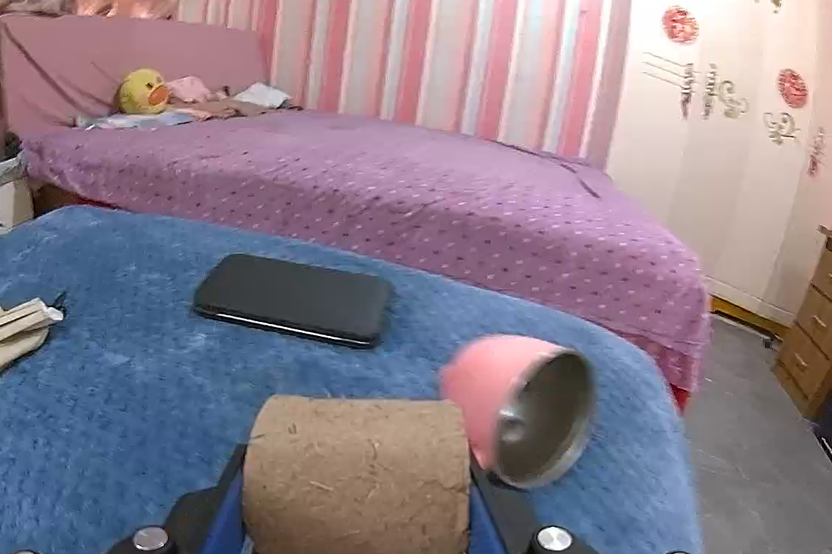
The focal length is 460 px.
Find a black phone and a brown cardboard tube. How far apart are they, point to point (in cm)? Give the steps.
Black phone: pixel (294, 300), depth ~ 35.2 cm
Brown cardboard tube: pixel (357, 488), depth ~ 9.8 cm
Difference across the image ~ 7.5 cm
Depth difference = 35.2 - 9.8 = 25.4 cm
Straight-line distance = sqrt(difference across the image**2 + depth difference**2) = sqrt(7.5**2 + 25.4**2) = 26.5 cm
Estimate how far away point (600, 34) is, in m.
1.965
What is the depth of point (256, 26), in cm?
260.0
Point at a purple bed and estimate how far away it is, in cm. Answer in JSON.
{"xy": [386, 197], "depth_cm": 93.0}
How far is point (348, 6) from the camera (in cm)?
238.1
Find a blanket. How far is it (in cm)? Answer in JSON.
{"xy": [54, 454], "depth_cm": 21.0}
